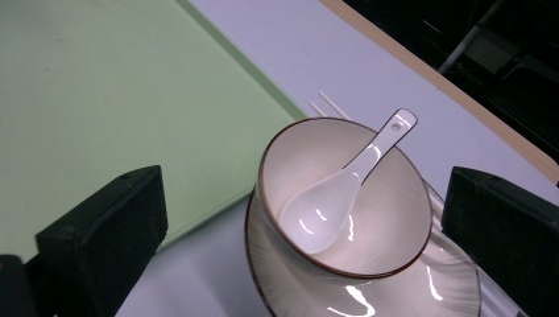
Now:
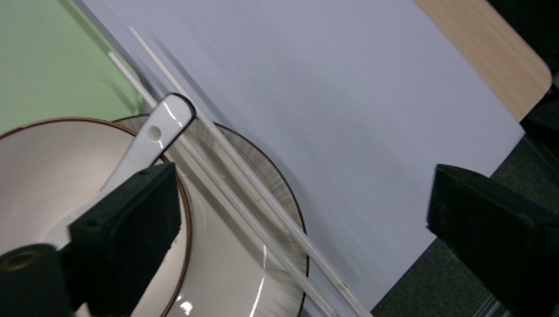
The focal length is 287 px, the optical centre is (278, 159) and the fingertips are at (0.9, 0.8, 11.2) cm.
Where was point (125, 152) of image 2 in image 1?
[371, 140]
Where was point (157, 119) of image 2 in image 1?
[396, 120]
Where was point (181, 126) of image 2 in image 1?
[411, 125]
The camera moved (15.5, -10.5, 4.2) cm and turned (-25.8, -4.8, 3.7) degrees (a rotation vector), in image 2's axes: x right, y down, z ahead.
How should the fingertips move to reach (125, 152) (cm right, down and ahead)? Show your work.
Match in image 1: (371, 140)
Lens distortion: small
Without the rotation = (371, 140) rotated by (25.8, 4.8, -3.7) degrees = (409, -16)
Parallax in x = 409 - 125 = 284 px
Pixels from centre = 409 - 278 = 131 px
Depth = (focal length * move right - pixels from centre * move ahead) / parallax = (287 * 15.5 - 131 * 4.2) / 284 = (4448.5 - 550.2) / 284 = 3898.3 / 284 = 13.7 cm
Right of the camera = (x - centre x) * depth / focal length = (125 - 278) * 13.7 / 287 = -7.3 cm
Down from the camera = (y - centre y) * depth / focal length = (152 - 159) * 13.7 / 287 = -0.3 cm
Offset = (right, down, depth) - fingertips = (-7.3, -0.3, 13.7) - (0.9, 0.8, 11.2) = (-8.2, -1.1, 2.5) cm
If I closed now, would that point be between the fingertips? no
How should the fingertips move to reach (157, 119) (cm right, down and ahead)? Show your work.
Match in image 1: (396, 120)
Lens distortion: small
Without the rotation = (396, 120) rotated by (25.8, 4.8, -3.7) degrees = (445, -48)
Parallax in x = 445 - 157 = 288 px
Pixels from centre = 445 - 278 = 167 px
Depth = (focal length * move right - pixels from centre * move ahead) / parallax = (287 * 15.5 - 167 * 4.2) / 288 = (4448.5 - 701.4) / 288 = 3747.1 / 288 = 13.0 cm
Right of the camera = (x - centre x) * depth / focal length = (157 - 278) * 13.0 / 287 = -5.5 cm
Down from the camera = (y - centre y) * depth / focal length = (119 - 159) * 13.0 / 287 = -1.8 cm
Offset = (right, down, depth) - fingertips = (-5.5, -1.8, 13.0) - (0.9, 0.8, 11.2) = (-6.4, -2.6, 1.8) cm
If I closed now, would that point be between the fingertips? no
